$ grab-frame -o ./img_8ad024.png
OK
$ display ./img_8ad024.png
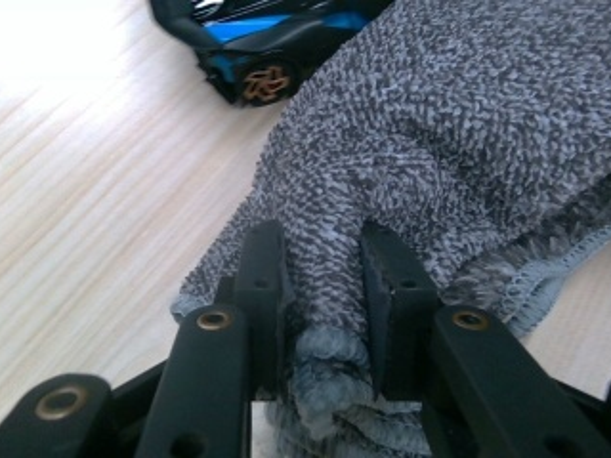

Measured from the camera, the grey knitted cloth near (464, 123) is ten centimetres away.
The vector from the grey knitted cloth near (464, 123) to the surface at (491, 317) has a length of five centimetres.
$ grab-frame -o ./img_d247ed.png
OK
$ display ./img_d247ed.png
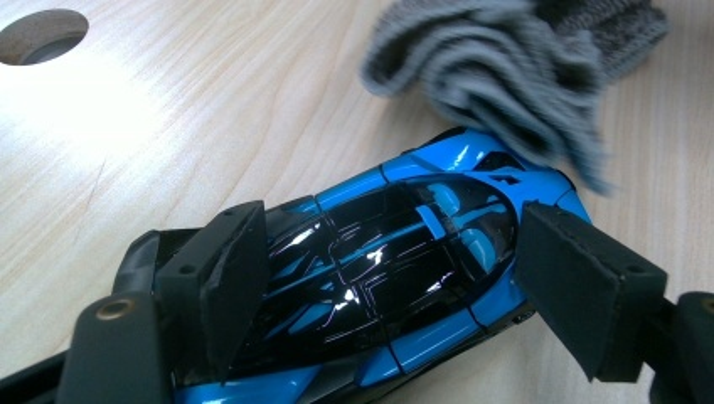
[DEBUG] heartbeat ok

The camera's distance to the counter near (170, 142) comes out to seventeen centimetres.
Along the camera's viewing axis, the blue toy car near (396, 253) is nine centimetres out.
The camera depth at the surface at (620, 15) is sixteen centimetres.
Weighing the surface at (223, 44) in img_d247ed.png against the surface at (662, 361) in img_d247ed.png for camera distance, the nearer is the surface at (662, 361) in img_d247ed.png.
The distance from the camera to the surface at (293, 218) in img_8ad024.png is nine centimetres.
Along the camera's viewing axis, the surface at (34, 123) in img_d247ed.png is seventeen centimetres out.
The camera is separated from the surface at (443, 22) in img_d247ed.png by twelve centimetres.
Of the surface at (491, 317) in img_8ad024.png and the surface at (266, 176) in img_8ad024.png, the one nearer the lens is the surface at (491, 317) in img_8ad024.png.
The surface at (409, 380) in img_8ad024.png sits seven centimetres from the camera.
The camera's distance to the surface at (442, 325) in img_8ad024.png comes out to seven centimetres.
